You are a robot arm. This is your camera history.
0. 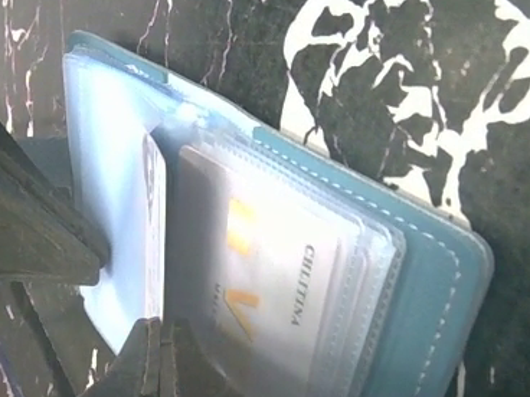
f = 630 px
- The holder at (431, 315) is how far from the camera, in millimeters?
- 108 mm
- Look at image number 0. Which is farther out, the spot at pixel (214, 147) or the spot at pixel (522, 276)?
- The spot at pixel (214, 147)
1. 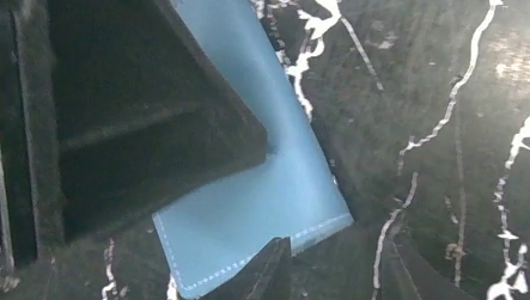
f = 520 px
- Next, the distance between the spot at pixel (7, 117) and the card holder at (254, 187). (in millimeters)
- 97 mm
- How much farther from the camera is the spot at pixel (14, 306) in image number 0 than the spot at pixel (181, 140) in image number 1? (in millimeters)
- 217 mm
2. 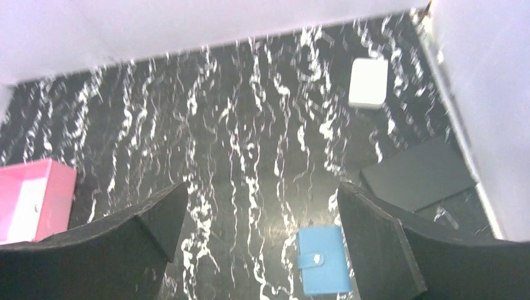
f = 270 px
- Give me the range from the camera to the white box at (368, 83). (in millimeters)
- 558 mm
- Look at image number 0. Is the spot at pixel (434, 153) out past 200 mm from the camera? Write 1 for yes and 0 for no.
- 0
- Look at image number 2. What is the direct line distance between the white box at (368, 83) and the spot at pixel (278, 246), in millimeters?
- 373 mm
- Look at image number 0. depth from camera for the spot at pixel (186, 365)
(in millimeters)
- 103 mm
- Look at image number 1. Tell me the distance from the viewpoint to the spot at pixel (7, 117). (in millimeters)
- 100 mm
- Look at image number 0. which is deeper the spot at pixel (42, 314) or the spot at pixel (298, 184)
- The spot at pixel (42, 314)
